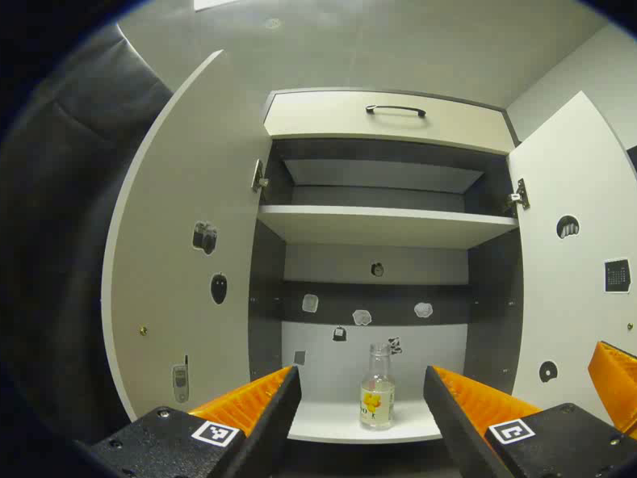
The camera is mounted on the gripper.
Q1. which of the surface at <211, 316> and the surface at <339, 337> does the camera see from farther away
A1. The surface at <339, 337>.

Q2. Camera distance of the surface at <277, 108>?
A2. 48.9 cm.

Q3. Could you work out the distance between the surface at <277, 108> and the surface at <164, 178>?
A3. 38.4 cm.

